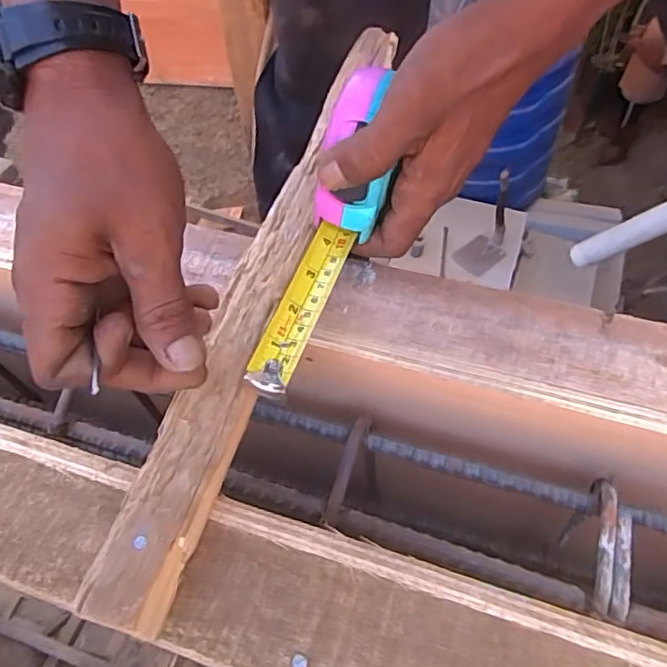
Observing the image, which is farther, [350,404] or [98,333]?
[350,404]

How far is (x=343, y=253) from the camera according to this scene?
33.5 centimetres

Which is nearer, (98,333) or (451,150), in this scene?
(98,333)

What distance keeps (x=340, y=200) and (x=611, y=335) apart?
0.17 meters

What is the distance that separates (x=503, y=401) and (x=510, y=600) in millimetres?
105

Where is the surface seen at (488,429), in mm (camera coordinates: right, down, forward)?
(94, 58, 361)

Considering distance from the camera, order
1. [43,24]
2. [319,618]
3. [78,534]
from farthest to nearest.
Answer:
[78,534]
[319,618]
[43,24]

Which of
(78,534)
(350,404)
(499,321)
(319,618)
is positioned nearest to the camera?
(319,618)

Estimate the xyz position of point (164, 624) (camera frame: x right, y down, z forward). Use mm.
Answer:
(-75, 129, 263)

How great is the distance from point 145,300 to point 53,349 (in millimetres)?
41

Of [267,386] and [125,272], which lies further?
[267,386]

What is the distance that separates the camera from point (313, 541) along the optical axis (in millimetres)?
280

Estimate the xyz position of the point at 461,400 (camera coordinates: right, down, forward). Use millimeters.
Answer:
(73, 38, 340)

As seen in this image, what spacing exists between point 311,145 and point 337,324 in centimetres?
13.7

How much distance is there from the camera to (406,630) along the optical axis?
25.8 centimetres

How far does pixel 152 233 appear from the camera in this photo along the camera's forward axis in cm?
23.8

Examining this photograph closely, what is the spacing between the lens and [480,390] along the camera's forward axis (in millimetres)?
326

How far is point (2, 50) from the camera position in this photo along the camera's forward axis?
0.23m

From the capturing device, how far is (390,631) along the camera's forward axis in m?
0.26

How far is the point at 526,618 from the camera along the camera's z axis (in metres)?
0.26

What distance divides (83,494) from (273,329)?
12.6cm

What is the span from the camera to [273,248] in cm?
35.4

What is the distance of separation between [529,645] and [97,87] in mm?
288
